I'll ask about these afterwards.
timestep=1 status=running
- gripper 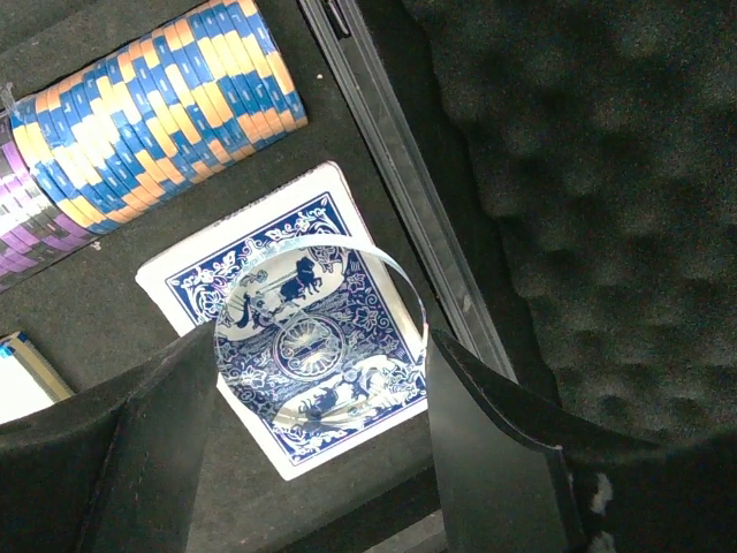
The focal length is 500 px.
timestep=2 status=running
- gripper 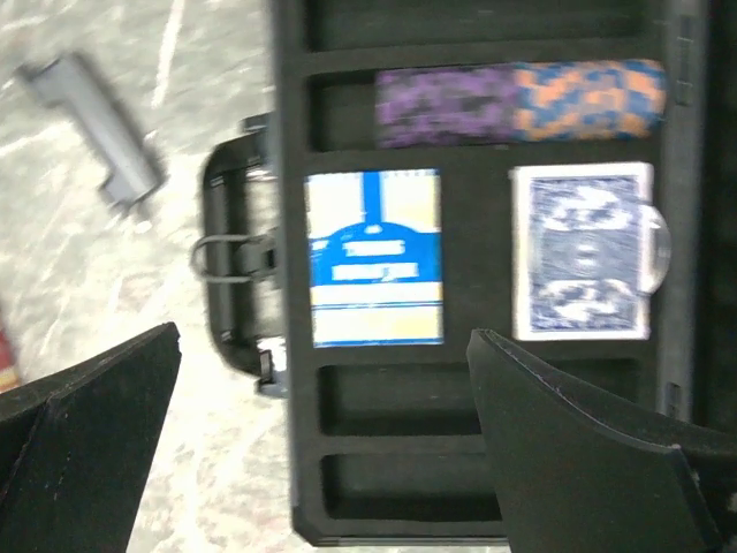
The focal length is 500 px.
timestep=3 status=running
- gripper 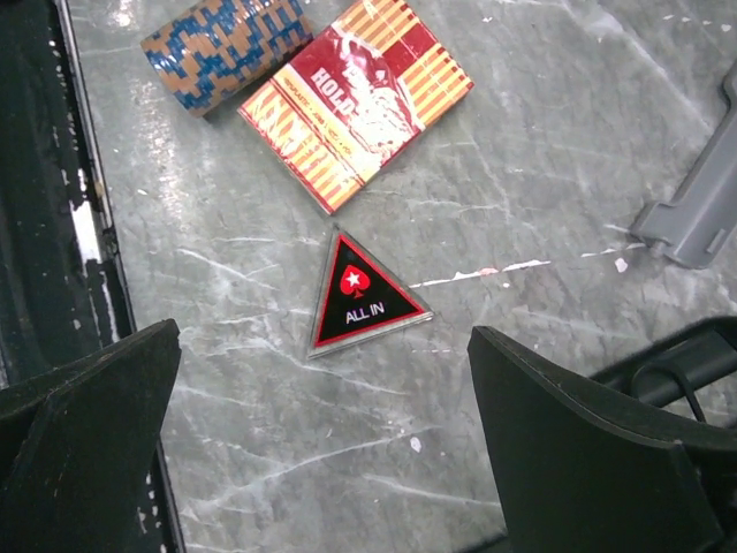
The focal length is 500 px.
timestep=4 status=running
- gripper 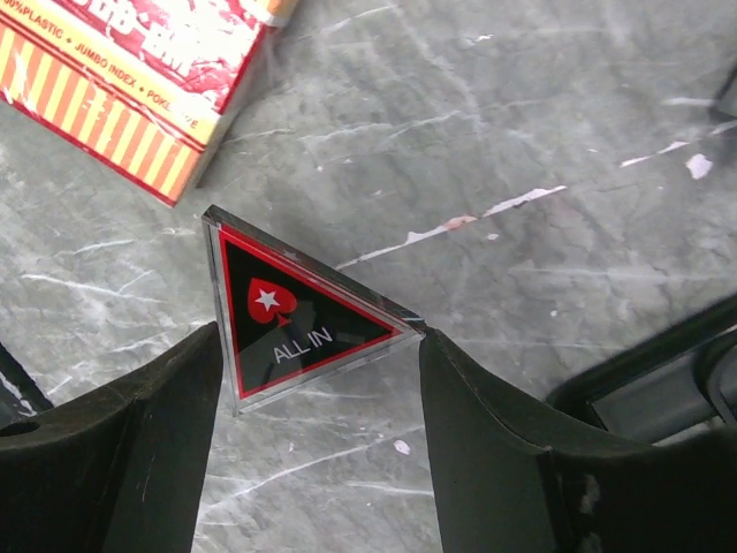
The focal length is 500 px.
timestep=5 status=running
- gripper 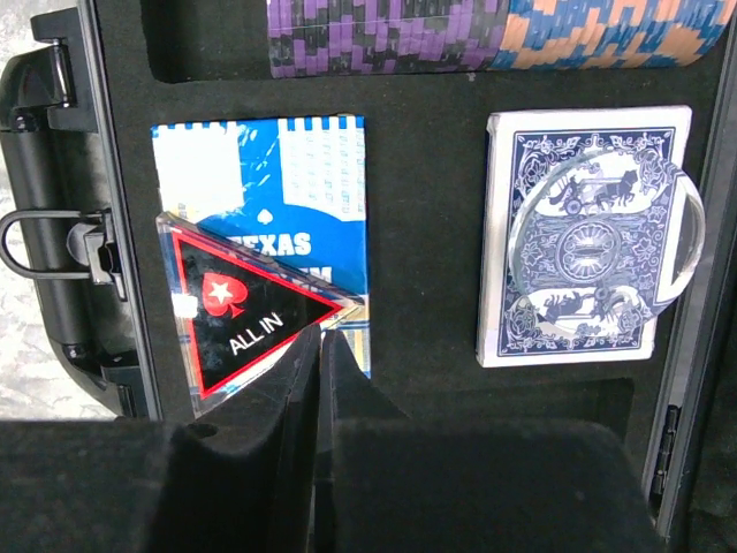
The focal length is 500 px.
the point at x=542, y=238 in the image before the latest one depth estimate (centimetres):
16.2
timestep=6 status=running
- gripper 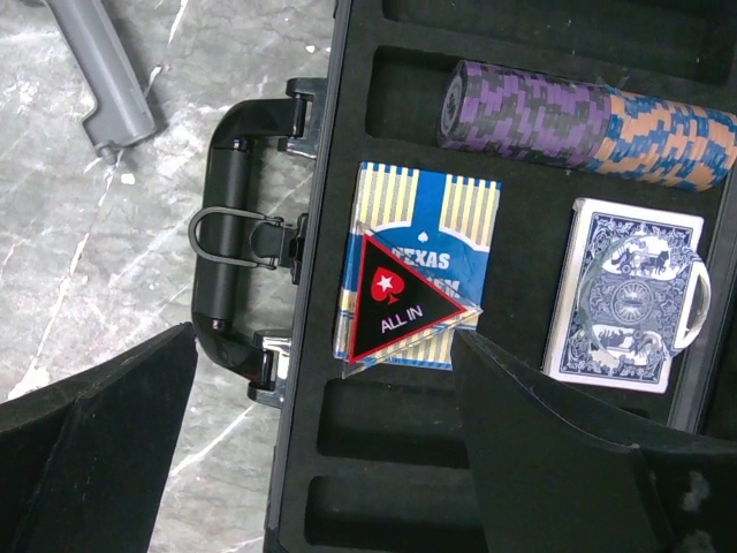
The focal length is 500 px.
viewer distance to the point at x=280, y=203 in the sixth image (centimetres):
27.7
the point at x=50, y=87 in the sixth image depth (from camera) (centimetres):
25.1
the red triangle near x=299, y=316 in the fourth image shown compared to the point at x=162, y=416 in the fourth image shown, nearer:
point at x=162, y=416 in the fourth image shown
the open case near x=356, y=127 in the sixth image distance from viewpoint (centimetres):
22.6
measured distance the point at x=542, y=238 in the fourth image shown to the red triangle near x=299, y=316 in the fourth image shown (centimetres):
8.1
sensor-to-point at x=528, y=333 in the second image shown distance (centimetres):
26.6
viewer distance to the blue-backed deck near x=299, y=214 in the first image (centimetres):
14.5
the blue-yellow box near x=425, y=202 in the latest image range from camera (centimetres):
22.6
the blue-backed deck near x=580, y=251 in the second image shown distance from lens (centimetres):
26.1
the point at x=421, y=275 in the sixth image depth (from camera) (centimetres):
22.4
